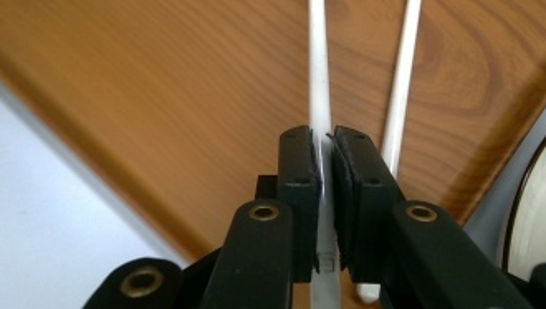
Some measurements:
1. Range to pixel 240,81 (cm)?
about 15.1 cm
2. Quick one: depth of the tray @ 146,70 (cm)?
about 15.3 cm
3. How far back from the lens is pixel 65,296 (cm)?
about 13.5 cm
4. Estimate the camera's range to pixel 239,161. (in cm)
about 14.3 cm
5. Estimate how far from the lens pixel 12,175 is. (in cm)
about 14.6 cm
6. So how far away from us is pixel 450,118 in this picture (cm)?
about 14.6 cm
